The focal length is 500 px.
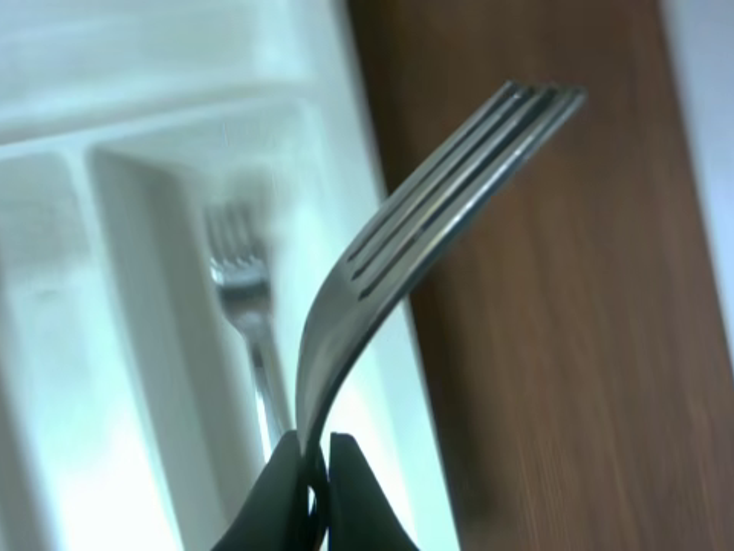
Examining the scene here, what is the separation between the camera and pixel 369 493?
0.224 feet

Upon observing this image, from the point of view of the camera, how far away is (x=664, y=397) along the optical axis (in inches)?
12.22

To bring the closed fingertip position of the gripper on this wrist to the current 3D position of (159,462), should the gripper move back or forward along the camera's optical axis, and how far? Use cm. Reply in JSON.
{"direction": "forward", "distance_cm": 10.5}

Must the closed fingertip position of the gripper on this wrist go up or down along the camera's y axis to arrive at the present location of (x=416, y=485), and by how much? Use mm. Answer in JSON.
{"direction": "down", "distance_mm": 58}

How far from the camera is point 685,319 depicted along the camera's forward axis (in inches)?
12.39

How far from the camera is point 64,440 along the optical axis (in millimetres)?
230

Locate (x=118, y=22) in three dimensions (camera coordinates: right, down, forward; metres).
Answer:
(-0.128, -0.130, 0.241)

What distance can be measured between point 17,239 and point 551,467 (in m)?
0.31

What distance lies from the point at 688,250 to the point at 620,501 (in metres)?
0.15

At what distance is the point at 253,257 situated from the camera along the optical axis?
0.25m

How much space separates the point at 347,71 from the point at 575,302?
0.603ft

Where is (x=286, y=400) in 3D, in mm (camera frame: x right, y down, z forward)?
(-42, 64, 254)

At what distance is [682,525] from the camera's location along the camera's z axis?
0.31m

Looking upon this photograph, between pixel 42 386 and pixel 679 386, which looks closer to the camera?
pixel 42 386

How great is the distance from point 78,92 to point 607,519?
374 mm

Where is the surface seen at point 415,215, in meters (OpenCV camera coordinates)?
(0.008, -0.010, 0.086)

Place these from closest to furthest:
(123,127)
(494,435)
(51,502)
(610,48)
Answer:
1. (123,127)
2. (51,502)
3. (494,435)
4. (610,48)

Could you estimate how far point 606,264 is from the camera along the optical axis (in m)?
0.30

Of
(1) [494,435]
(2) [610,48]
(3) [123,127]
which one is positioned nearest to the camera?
(3) [123,127]

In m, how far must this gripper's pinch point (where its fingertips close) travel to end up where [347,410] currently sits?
0.17

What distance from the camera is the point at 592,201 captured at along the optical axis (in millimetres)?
303

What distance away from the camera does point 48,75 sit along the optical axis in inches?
9.23

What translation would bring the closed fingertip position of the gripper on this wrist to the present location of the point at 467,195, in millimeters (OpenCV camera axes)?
(26, -47, -14)

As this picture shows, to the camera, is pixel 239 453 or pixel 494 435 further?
pixel 494 435

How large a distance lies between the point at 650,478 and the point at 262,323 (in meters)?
0.24

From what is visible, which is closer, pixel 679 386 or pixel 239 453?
pixel 239 453

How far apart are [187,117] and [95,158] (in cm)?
4.2
